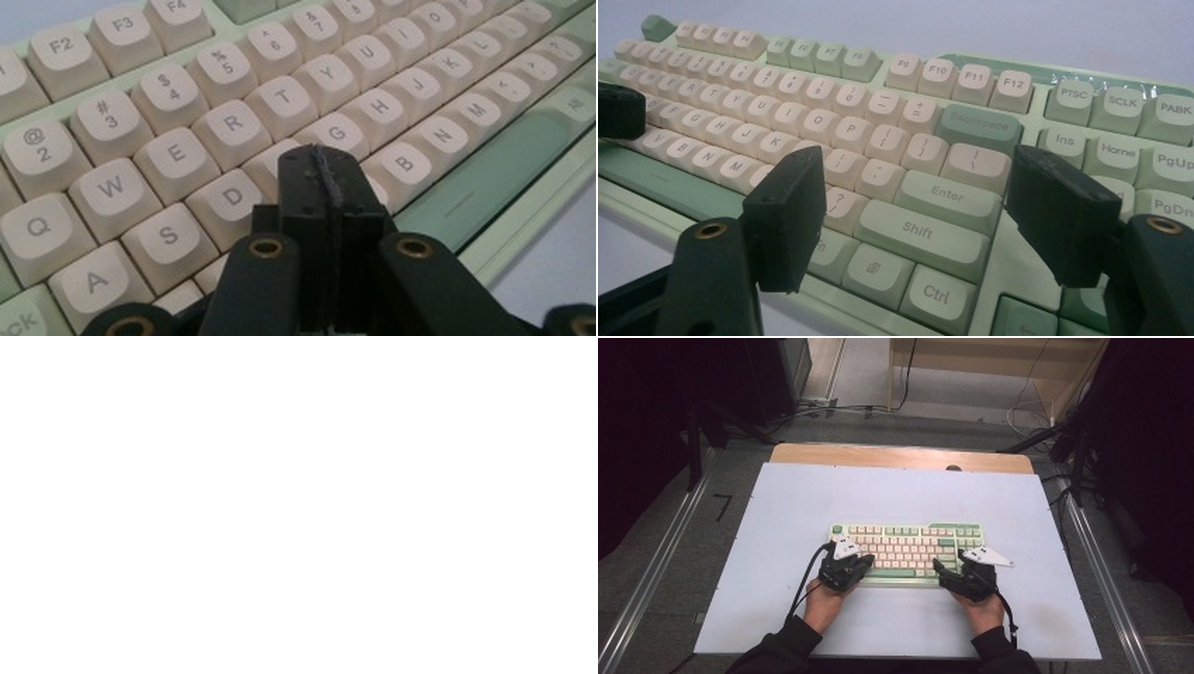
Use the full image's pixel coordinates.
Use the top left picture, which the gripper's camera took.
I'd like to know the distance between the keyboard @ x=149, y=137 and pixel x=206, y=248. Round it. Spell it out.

four centimetres

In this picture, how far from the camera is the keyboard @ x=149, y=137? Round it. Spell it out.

twelve centimetres

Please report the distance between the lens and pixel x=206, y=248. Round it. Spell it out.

ten centimetres

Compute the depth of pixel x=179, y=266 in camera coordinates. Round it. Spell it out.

ten centimetres

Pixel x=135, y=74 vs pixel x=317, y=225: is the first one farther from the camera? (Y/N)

Y

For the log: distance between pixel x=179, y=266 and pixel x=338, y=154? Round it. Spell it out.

five centimetres

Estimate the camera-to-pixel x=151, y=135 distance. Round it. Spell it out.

twelve centimetres

